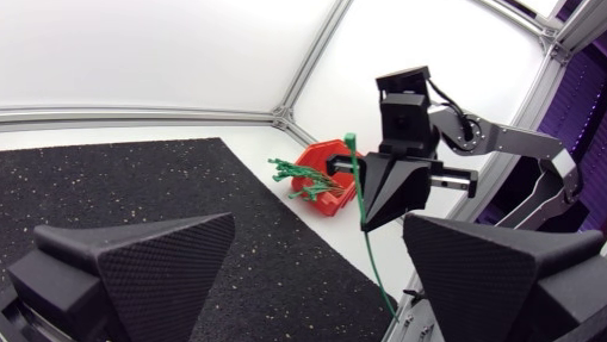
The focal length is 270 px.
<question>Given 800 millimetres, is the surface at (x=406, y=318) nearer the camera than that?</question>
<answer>Yep.</answer>
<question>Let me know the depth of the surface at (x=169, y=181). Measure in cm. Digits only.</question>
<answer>46.5</answer>
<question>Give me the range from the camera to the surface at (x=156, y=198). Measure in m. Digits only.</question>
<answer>0.414</answer>
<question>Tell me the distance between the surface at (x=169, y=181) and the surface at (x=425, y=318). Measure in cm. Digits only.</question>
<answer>54.0</answer>
